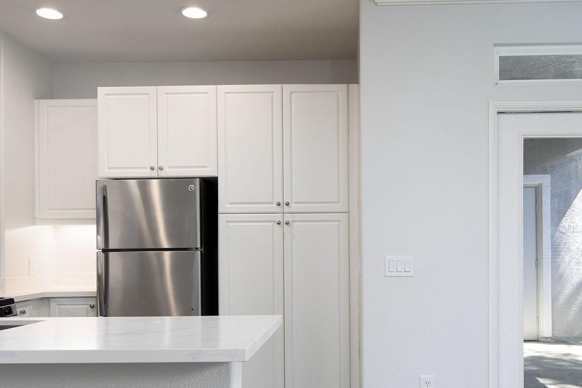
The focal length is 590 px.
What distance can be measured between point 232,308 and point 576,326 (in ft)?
7.03

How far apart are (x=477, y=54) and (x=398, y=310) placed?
4.93 ft

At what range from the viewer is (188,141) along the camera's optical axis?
406 cm

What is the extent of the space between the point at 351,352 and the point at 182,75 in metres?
2.48

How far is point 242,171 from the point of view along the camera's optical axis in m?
4.00

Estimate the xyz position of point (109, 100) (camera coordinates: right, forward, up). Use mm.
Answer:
(-1211, 4146, 614)

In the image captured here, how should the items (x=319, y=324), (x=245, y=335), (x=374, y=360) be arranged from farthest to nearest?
(x=319, y=324)
(x=374, y=360)
(x=245, y=335)

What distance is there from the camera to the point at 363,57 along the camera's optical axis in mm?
3403

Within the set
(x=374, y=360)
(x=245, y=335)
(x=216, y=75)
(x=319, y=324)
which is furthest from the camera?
(x=216, y=75)

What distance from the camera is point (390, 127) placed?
3327 mm

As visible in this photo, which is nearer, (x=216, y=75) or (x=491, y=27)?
(x=491, y=27)

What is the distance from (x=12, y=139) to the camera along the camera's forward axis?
13.6 feet

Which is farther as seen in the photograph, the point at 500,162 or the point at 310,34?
the point at 310,34

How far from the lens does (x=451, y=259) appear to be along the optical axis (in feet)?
10.6

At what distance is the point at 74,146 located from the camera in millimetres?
4402

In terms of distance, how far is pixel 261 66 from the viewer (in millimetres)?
4711

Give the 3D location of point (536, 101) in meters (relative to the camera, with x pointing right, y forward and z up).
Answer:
(1.37, 3.26, 0.51)

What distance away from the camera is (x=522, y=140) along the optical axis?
329 cm

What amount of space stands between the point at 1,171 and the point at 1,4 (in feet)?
3.34

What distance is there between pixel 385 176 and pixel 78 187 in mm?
2312

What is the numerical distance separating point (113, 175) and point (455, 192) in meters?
2.26

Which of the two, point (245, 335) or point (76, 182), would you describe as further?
point (76, 182)

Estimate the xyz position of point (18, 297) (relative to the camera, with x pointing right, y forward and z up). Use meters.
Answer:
(-1.68, 3.72, -0.66)
